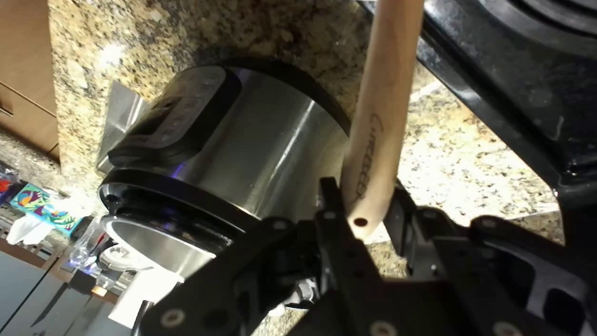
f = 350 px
Prompt: The spatula handle seen at [385, 91] and the point at [9, 90]: how much farther off is the second one in centimetres? Roughly is fine. Don't use digits.
Response: Ninety-five centimetres

Prompt: How far is the point at [521, 166] located from the spatula handle seen at [385, 91] in centimetres? Roughly is fine. Don't use digits.
Response: Thirty centimetres

Prompt: Say the depth of the point at [24, 311]. Report lengths in centimetres. Roughly is fine. Don't use digits.
Response: Four hundred centimetres

Prompt: Depth check: is the point at [521, 166] in front of the point at [461, 291] from the camera's point of view? Answer yes or no.
Response: No

Prompt: Please tell me the depth of the point at [379, 283] as seen from the camera. Report lengths in centimetres. Roughly is fine. Don't use digits.
Response: Nine centimetres

Prompt: How far is the point at [397, 223] from me, looking through this camera in centimetres? Roughly is fine. Don't use digits.
Response: Fourteen centimetres

Prompt: What is the depth value of the point at [30, 191] in centimetres? Roughly is fine. Don't use digits.
Response: One hundred thirty centimetres

Prompt: Let me check the distance from the point at [30, 191] to the point at [461, 291]. Report lengths in centimetres. Roughly is fine. Don't use digits.
Response: One hundred sixty centimetres

